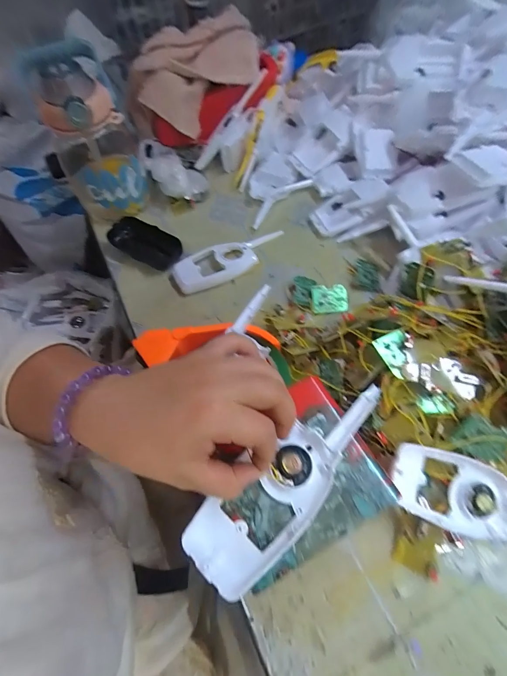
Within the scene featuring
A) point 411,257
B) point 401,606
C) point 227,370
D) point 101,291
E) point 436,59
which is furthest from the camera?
point 101,291

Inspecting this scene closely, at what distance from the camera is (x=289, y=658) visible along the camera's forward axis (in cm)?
26.1

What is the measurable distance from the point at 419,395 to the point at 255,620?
237 millimetres

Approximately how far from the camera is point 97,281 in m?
0.75

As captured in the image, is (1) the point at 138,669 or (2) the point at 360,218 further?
(2) the point at 360,218

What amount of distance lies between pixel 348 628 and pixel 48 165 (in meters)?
0.76

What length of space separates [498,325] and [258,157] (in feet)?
1.37

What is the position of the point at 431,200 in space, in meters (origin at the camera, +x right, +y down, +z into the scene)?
(0.205, -0.158, 0.387)

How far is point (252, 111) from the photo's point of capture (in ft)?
1.70

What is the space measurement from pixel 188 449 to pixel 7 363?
0.618 ft

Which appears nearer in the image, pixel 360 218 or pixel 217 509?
pixel 217 509

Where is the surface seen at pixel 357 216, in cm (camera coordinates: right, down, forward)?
(14.2, -16.6, 46.0)

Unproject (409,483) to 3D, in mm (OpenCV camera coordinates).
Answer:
(131, 123, 283)

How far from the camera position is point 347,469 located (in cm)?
24.1

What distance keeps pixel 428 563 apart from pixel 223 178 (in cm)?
58.0

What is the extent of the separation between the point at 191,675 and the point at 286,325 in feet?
1.21

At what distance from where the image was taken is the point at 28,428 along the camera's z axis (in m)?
0.29

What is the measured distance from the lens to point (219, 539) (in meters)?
0.21

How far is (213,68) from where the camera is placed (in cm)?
48.5

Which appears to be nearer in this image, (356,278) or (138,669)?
(138,669)

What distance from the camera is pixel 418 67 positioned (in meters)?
0.43

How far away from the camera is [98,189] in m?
0.48

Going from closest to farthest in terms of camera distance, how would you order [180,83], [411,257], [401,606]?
[401,606] → [411,257] → [180,83]
